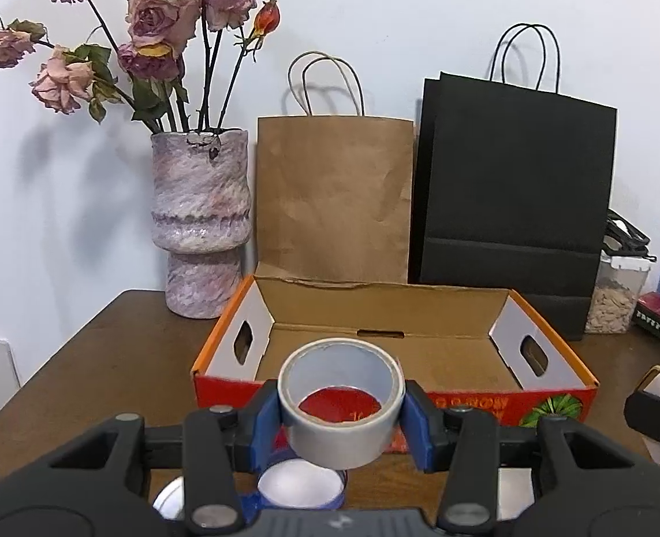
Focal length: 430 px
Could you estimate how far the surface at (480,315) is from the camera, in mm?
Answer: Approx. 526 millimeters.
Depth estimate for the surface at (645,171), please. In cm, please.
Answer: Approx. 58.2 centimeters.
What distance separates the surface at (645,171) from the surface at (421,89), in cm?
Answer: Approx. 42.0 centimeters.
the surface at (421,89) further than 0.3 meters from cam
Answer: Yep.
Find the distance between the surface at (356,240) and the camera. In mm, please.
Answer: Approx. 558 millimeters.
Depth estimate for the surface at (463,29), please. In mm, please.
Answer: Approx. 534 millimeters.
